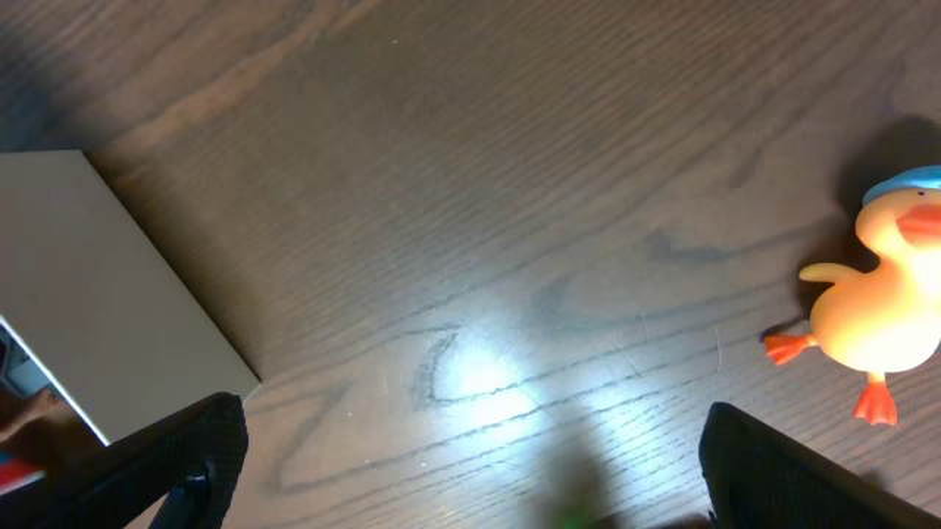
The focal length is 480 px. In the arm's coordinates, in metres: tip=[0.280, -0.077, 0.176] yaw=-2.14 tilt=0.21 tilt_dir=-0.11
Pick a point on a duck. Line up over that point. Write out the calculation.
Duck: pixel (877, 307)
Spot straight below the gripper: (499, 245)
Offset right in the picture ≈ 0.184 m
Offset up in the picture ≈ -0.018 m
Picture right, in the arm's axes = (cos(yaw), sin(yaw)) = (cos(-2.14), sin(-2.14)) = (-0.539, -0.842)
Picture up, in the arm's axes = (-sin(yaw), cos(yaw)) = (0.842, -0.539)
Move = offset right × picture right + offset up × picture up = 0.184 × (-0.539, -0.842) + (-0.018) × (0.842, -0.539) = (-0.114, -0.145) m
Goal = tip + move = (0.280, -0.077) + (-0.114, -0.145) = (0.166, -0.222) m
Distance to move = √((-0.114)² + (-0.145)²) = 0.184 m
Already lined up (within 0.02 m)? 0.184 ≥ 0.02, so no
